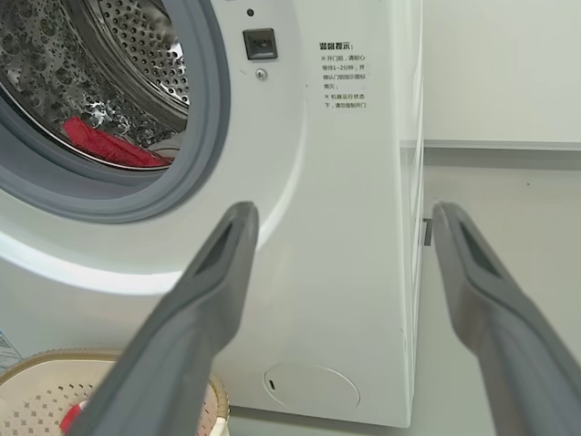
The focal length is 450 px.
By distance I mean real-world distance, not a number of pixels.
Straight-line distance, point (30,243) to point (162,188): 20.3 centimetres.
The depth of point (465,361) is 58.3 centimetres.
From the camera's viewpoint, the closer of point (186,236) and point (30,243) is point (186,236).
